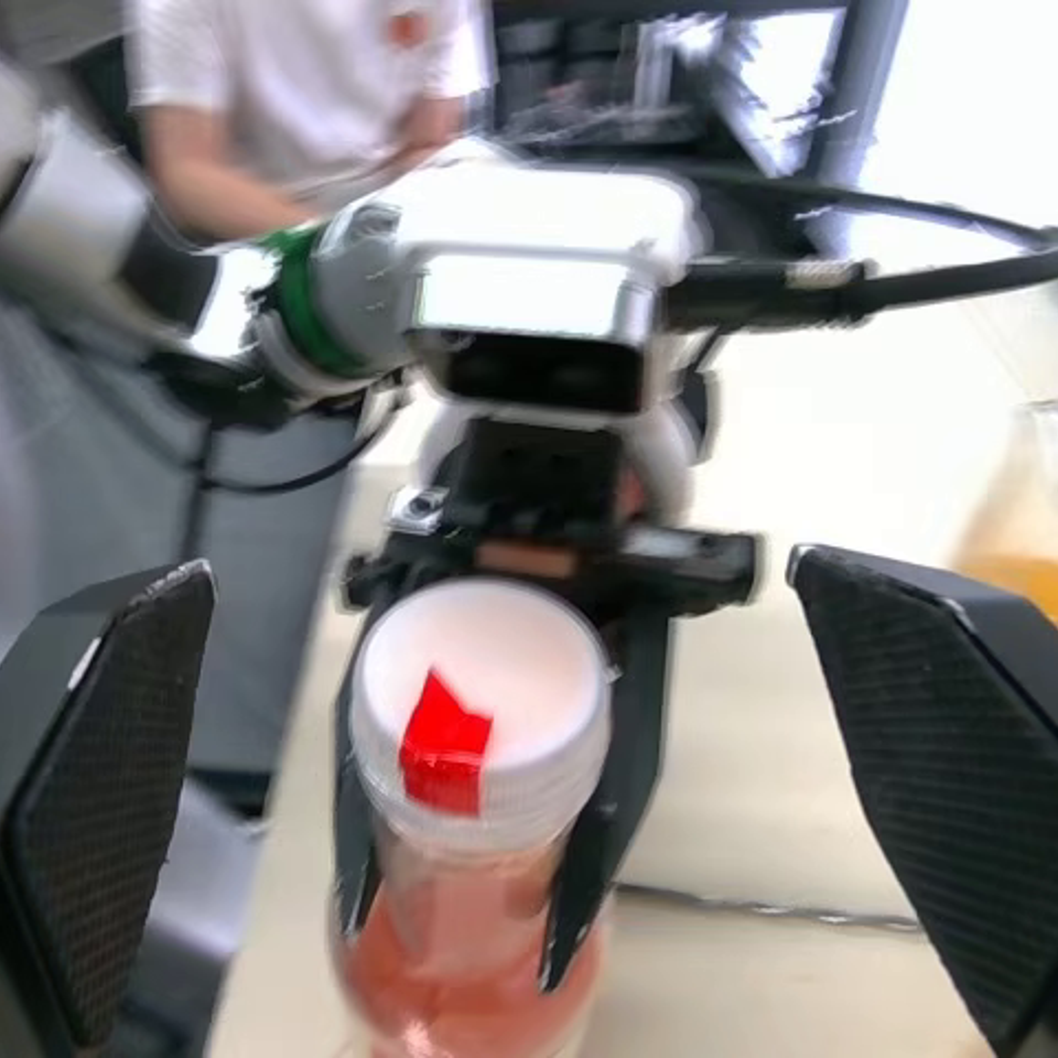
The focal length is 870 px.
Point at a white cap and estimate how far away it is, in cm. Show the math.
Location: (519, 660)
Endpoints: (480, 578), (480, 851)
Span in the image = 851 − 578 = 273 px
Real span ≈ 4.4 cm
Distance = focal length × real span ÷ span in the image = 870 × 4.4 ÷ 273 = 14.0 cm
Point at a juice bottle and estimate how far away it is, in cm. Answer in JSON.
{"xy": [479, 715], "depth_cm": 12.0}
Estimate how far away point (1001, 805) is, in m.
0.07
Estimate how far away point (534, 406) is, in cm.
16.9
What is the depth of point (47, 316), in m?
0.32
